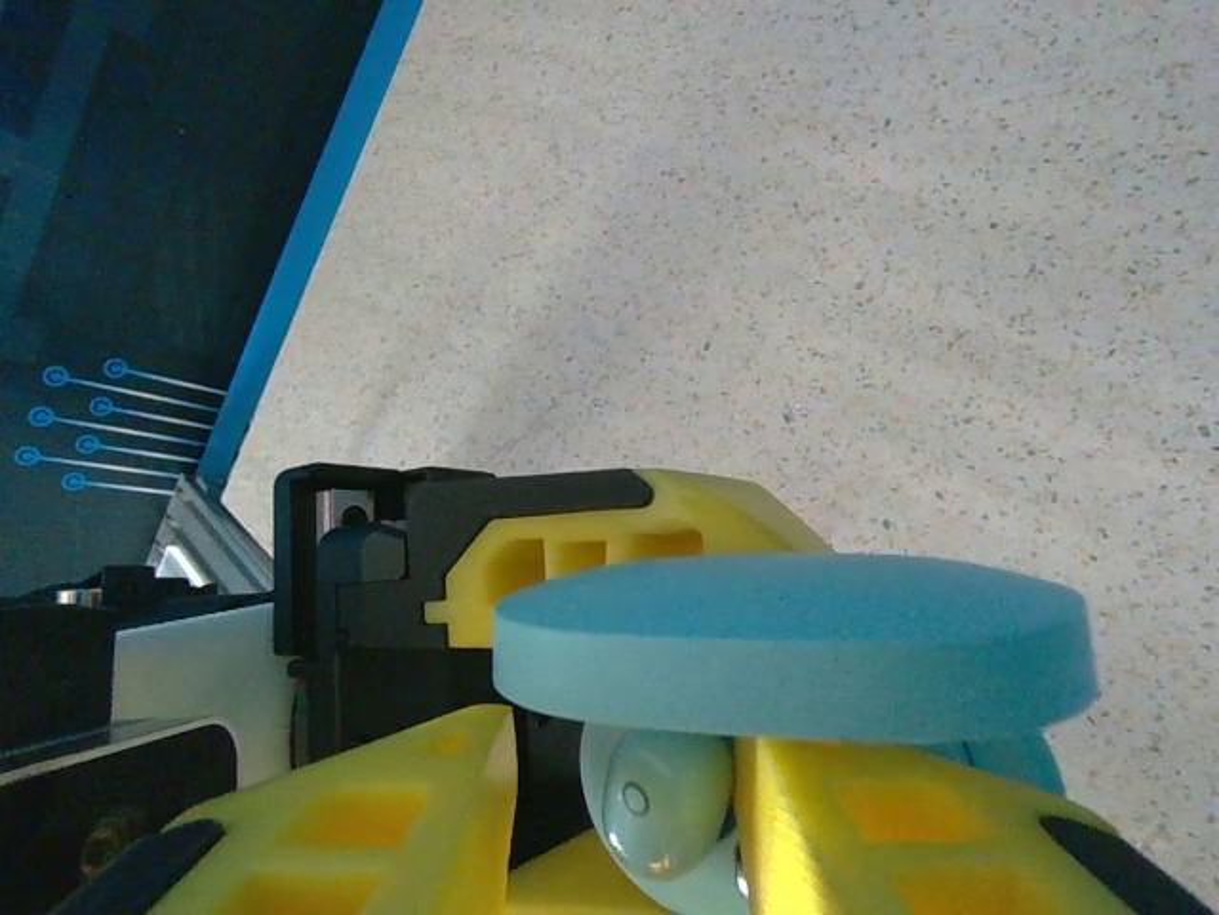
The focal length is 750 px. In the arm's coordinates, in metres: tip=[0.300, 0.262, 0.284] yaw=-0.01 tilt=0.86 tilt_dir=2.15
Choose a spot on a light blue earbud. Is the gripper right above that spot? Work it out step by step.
Light blue earbud: at (658, 801)
Going straight down, the gripper lands at: (633, 740)
Gap right in the image ≈ 0.004 m
Gap up in the image ≈ -0.007 m
Image right, in the arm's axes = (cos(yaw), sin(yaw)) = (cos(-0.01), sin(-0.01)) = (1.000, -0.010)
Image up, in the arm's axes = (-sin(yaw), cos(yaw)) = (0.010, 1.000)
Move = gap right * image right + gap up * image up = 0.004 * (1.000, -0.010) + (-0.007) * (0.010, 1.000) = (0.004, -0.007) m
Target = tip + move = (0.300, 0.262) + (0.004, -0.007) = (0.304, 0.255) m
Length of the move = sqrt(0.004^2 + (-0.007)^2) = 0.008 m
Lined up (within 0.02 m)? 0.008 < 0.02, so yes
